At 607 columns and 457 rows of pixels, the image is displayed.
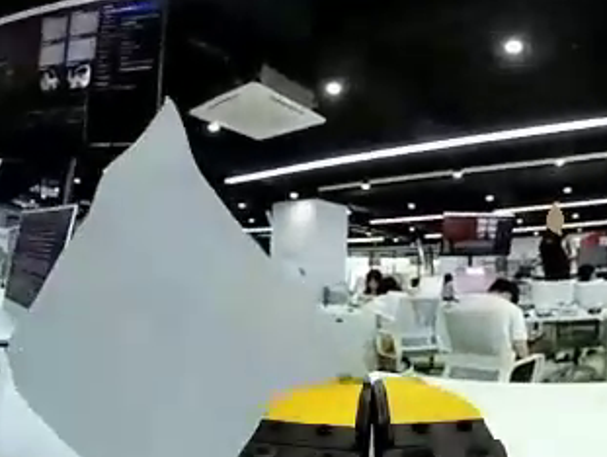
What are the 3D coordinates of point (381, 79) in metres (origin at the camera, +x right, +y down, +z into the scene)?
(0.681, -1.346, 3.477)

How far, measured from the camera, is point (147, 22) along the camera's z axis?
2.325 feet

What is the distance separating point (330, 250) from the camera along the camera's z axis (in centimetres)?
553.9

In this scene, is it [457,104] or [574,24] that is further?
[457,104]

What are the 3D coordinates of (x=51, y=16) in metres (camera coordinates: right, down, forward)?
(-0.599, -0.452, 0.715)

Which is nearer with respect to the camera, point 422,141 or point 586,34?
point 586,34

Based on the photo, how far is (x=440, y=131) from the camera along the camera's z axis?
435.8cm

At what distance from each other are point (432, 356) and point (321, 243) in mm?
2366

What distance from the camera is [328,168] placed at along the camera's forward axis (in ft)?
17.40

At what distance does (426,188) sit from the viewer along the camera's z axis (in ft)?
18.17

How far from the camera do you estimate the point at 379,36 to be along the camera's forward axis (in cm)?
287.8

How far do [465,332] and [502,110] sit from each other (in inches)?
99.95

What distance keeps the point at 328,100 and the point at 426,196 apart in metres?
2.41

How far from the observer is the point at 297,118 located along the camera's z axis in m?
3.62

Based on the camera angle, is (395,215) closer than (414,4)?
No

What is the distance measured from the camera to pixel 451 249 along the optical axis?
9.783 feet

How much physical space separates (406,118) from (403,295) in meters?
1.85

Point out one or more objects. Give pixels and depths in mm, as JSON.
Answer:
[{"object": "wall screen", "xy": [69, 69], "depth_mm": 738}]
